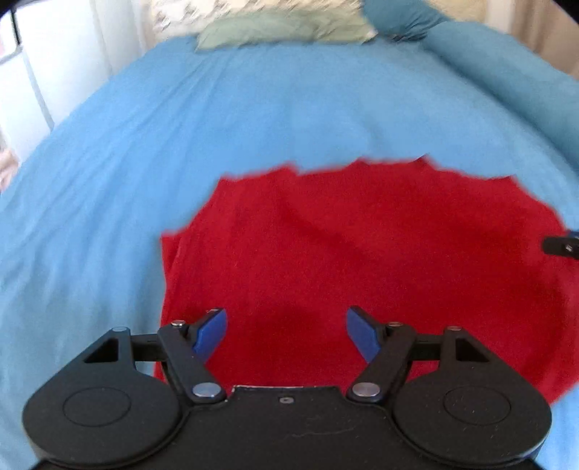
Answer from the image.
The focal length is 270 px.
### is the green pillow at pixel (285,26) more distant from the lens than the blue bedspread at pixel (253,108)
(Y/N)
Y

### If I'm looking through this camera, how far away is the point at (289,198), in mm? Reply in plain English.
The z-distance from the camera to the point at (289,198) is 238 mm.

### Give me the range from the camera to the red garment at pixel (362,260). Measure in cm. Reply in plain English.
From the lens, the red garment at pixel (362,260) is about 19.6 cm away.

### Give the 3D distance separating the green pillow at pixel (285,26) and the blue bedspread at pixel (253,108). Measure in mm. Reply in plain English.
As the crow flies, the green pillow at pixel (285,26) to the blue bedspread at pixel (253,108) is 646 mm.

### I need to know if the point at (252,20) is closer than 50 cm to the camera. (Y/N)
N

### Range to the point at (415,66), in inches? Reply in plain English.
The camera sees the point at (415,66) at a depth of 22.0 in.

